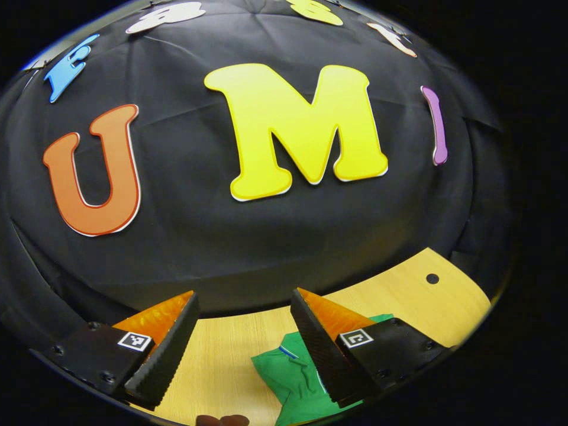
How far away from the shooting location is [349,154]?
33.0 centimetres

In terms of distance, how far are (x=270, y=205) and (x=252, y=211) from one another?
3.3 cm

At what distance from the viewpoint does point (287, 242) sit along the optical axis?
36.0 cm

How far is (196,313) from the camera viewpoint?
0.110 m

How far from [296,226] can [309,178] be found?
104mm

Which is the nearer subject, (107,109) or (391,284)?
(107,109)

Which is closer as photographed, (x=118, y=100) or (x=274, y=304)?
(x=118, y=100)

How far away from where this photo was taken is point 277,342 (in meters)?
0.333

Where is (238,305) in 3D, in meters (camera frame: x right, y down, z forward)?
(-0.103, 0.259, 0.404)

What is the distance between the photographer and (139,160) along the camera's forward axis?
247mm

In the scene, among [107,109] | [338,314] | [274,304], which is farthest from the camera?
[274,304]

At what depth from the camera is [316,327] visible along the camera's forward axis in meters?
0.086

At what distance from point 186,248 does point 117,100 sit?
38.4 centimetres

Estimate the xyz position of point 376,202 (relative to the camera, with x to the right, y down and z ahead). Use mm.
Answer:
(208, -27, 386)

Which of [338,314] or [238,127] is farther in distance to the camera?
[238,127]

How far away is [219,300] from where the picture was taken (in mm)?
380

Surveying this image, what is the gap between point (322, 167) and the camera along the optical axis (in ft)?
1.070

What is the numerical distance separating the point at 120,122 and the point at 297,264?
489 mm

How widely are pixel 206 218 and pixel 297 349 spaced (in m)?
0.365

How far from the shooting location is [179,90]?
23.0 cm

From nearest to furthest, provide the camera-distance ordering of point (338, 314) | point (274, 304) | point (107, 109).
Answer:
point (338, 314)
point (107, 109)
point (274, 304)

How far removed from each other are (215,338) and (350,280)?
15.46 inches

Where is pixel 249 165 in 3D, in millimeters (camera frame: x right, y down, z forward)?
(-53, -89, 296)
